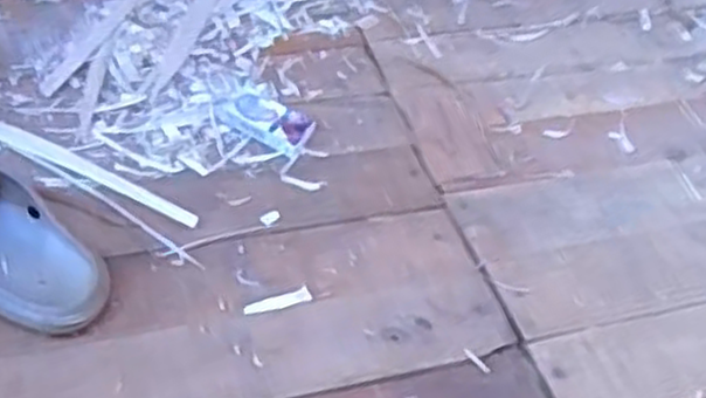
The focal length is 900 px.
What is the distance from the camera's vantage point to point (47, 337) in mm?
766

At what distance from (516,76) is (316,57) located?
24.6 cm

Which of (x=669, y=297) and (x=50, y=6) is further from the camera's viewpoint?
(x=50, y=6)

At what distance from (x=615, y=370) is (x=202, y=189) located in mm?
430

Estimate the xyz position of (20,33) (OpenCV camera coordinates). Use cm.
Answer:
(-38.6, -19.1, 99.9)

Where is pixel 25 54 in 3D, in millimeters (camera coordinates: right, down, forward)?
(-370, -162, 974)

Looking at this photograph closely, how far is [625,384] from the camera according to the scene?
2.831ft

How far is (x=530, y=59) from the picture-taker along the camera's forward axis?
113.8 cm

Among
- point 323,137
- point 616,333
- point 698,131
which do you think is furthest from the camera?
point 698,131

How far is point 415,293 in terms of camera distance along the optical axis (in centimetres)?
87.9

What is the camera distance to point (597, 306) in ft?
3.003

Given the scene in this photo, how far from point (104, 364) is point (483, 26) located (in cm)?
65.9

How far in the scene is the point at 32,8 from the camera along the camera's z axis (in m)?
1.031

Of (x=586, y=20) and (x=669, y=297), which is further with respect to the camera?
(x=586, y=20)

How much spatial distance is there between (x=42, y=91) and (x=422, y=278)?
0.457 metres

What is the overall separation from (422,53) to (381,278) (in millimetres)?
344

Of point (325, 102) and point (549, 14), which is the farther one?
point (549, 14)

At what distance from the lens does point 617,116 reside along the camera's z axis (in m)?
1.109

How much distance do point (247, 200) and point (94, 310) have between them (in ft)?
0.649

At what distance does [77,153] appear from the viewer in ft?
2.980

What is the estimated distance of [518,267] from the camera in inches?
36.51

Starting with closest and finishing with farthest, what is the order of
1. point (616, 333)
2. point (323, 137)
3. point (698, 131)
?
point (616, 333) < point (323, 137) < point (698, 131)

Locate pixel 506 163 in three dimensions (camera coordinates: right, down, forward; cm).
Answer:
(16.7, -4.1, 100.8)
